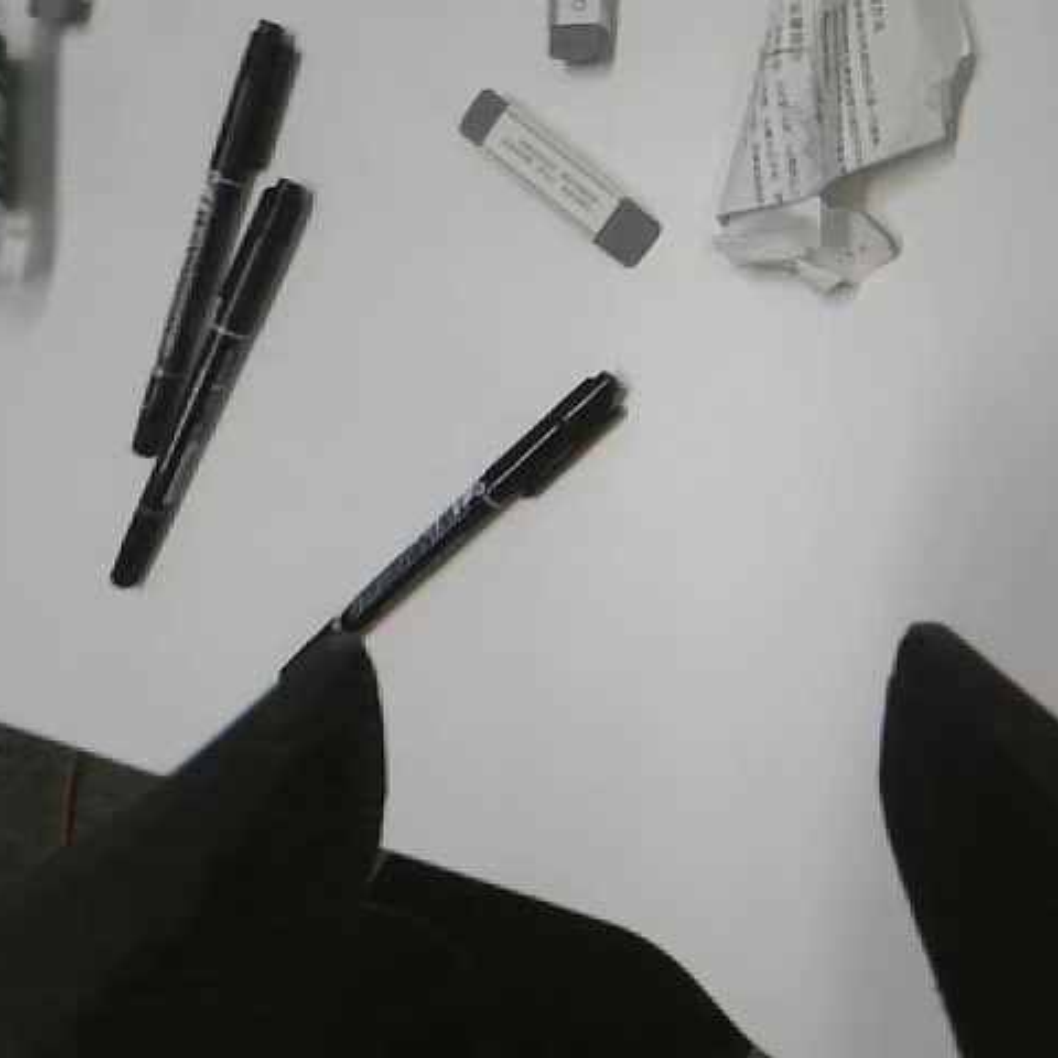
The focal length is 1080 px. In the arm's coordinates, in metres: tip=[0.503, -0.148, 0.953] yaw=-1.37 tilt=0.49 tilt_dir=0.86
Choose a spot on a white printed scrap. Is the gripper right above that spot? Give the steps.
White printed scrap: at (858, 76)
Spot straight below the gripper: (829, 555)
Offset right in the picture: about 0.009 m
Offset up in the picture: about 0.119 m
Picture right, in the arm's axes = (cos(yaw), sin(yaw)) = (cos(-1.37), sin(-1.37)) = (0.199, -0.980)
Picture up, in the arm's axes = (-sin(yaw), cos(yaw)) = (0.980, 0.199)
Move = offset right * picture right + offset up * picture up = 0.009 * (0.199, -0.980) + 0.119 * (0.980, 0.199) = (0.118, 0.015) m
Goal = tip + move = (0.503, -0.148) + (0.118, 0.015) = (0.621, -0.133) m
Distance to move = sqrt(0.118^2 + 0.015^2) = 0.119 m
Lined up (within 0.02 m)? 0.119 >= 0.02, so no
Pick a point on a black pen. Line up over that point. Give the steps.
Black pen: at (252, 281)
Spot straight below the gripper: (829, 555)
Offset right in the picture: about -0.174 m
Offset up in the picture: about 0.079 m
Picture right, in the arm's axes = (cos(yaw), sin(yaw)) = (cos(-1.37), sin(-1.37)) = (0.199, -0.980)
Picture up, in the arm's axes = (-sin(yaw), cos(yaw)) = (0.980, 0.199)
Move = offset right * picture right + offset up * picture up = -0.174 * (0.199, -0.980) + 0.079 * (0.980, 0.199) = (0.043, 0.186) m
Goal = tip + move = (0.503, -0.148) + (0.043, 0.186) = (0.546, 0.038) m
Distance to move = sqrt(0.043^2 + 0.186^2) = 0.191 m
Lined up before moving (within 0.02 m)? 0.191 >= 0.02, so no
